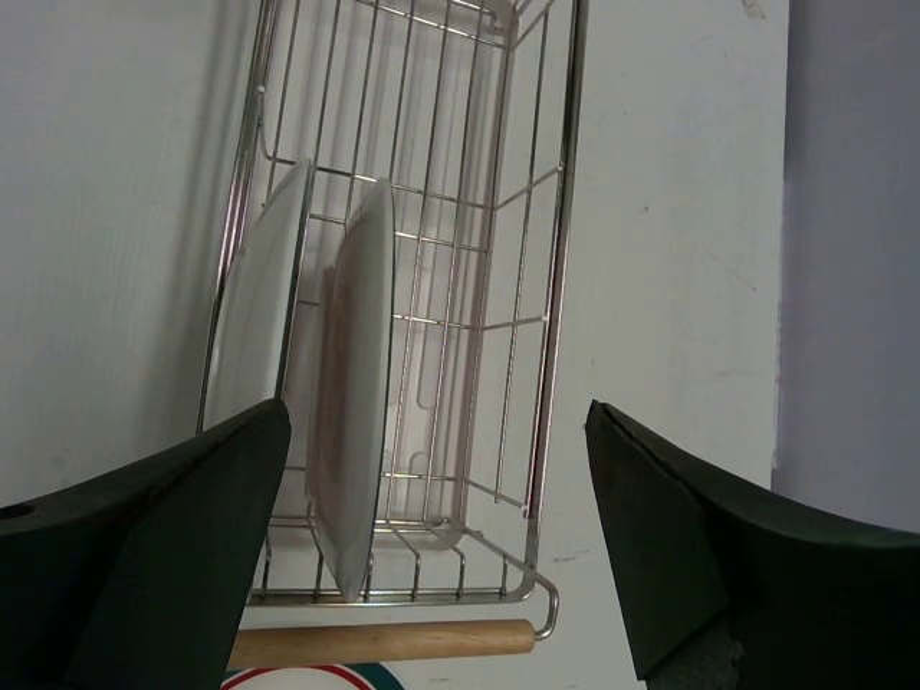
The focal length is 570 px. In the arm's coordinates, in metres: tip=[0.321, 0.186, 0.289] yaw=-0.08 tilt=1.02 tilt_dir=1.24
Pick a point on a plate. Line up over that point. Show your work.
Plate: pixel (347, 430)
Spot straight below the gripper: (395, 412)
Offset right in the image ≈ -0.012 m
Offset up in the image ≈ -0.007 m
Image right, in the arm's axes = (cos(yaw), sin(yaw)) = (cos(-0.08), sin(-0.08)) = (0.997, -0.080)
Image up, in the arm's axes = (-sin(yaw), cos(yaw)) = (0.080, 0.997)
Move = offset right * image right + offset up * image up = -0.012 * (0.997, -0.080) + (-0.007) * (0.080, 0.997) = (-0.013, -0.006) m
Goal = tip + move = (0.321, 0.186) + (-0.013, -0.006) = (0.308, 0.180) m
Length of the move = sqrt((-0.013)^2 + (-0.006)^2) = 0.014 m
Lined up before the move (within 0.02 m)? 0.014 < 0.02, so yes
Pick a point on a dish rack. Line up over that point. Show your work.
Dish rack: pixel (449, 99)
Spot straight below the gripper: (395, 412)
Offset right in the image ≈ 0.099 m
Offset up in the image ≈ 0.241 m
Image right, in the arm's axes = (cos(yaw), sin(yaw)) = (cos(-0.08), sin(-0.08)) = (0.997, -0.080)
Image up, in the arm's axes = (-sin(yaw), cos(yaw)) = (0.080, 0.997)
Move = offset right * image right + offset up * image up = 0.099 * (0.997, -0.080) + 0.241 * (0.080, 0.997) = (0.118, 0.232) m
Goal = tip + move = (0.321, 0.186) + (0.118, 0.232) = (0.439, 0.418) m
Length of the move = sqrt(0.118^2 + 0.232^2) = 0.260 m
Lined up before the move (within 0.02 m)? 0.260 >= 0.02, so no
